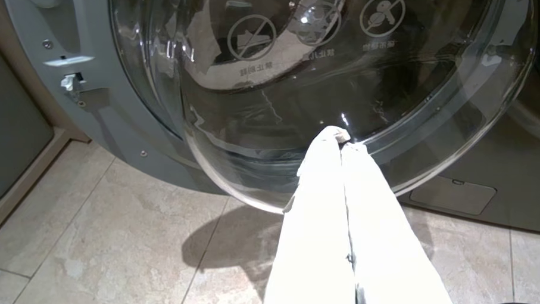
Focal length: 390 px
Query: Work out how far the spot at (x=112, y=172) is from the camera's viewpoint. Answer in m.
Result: 1.081 m
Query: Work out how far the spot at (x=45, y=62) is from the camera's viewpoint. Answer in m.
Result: 0.353 m
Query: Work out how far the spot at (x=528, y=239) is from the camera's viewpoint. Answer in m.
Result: 0.858 m
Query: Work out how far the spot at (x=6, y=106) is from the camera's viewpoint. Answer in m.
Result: 0.926 m
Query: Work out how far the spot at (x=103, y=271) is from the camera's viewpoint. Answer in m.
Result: 0.901 m
